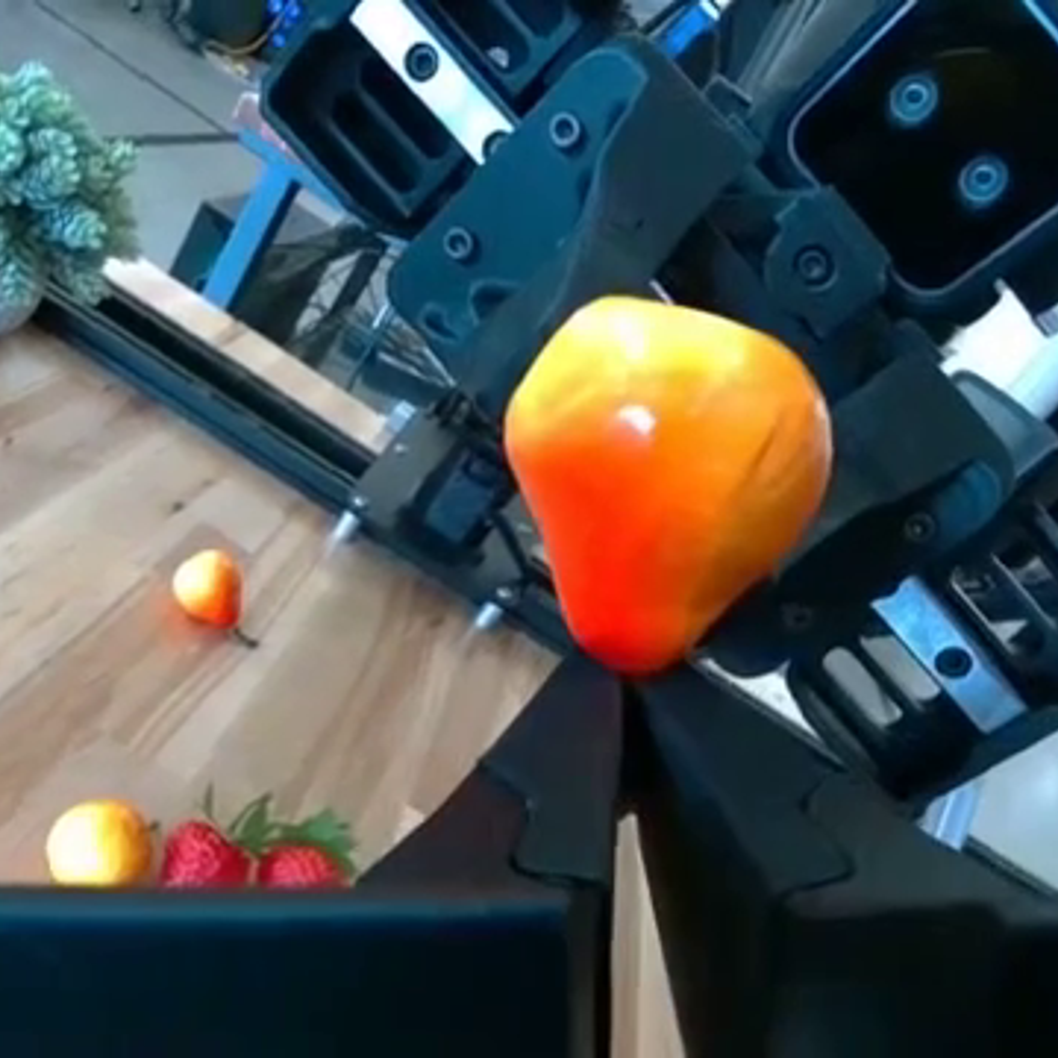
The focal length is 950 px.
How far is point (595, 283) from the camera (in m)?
0.13
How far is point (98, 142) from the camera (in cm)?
49.8
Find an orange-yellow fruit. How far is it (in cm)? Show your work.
Position in the image: (98, 850)
Opposite edges: (48, 843), (151, 843)
Apparent size = 151 - 48 = 103 px
Actual size: about 3.2 cm
Distance from the camera = focal length * actual size / apparent size = 950 * 3.2 / 103 = 29.5 cm
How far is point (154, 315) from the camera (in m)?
0.65
